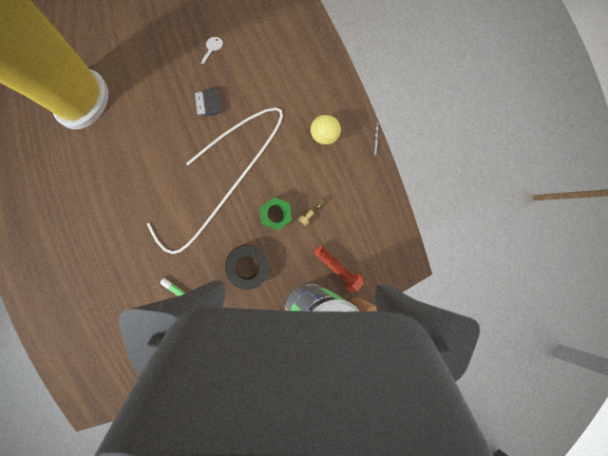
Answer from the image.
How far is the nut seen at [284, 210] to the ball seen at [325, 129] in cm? around 12.3cm
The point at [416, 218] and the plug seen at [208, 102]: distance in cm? around 137.4cm
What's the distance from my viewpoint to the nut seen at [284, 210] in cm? around 42.1cm
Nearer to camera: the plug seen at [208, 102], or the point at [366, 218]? the plug seen at [208, 102]
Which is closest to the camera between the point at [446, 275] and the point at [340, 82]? the point at [340, 82]
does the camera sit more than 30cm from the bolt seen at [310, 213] yes
